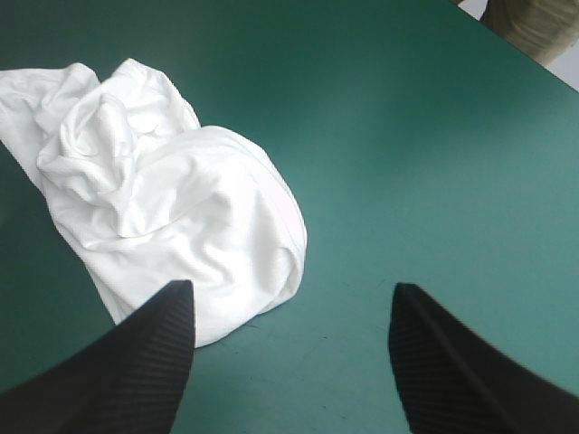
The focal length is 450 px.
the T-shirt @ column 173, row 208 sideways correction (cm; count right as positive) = -10
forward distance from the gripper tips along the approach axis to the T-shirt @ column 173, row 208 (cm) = 26
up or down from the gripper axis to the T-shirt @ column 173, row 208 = down
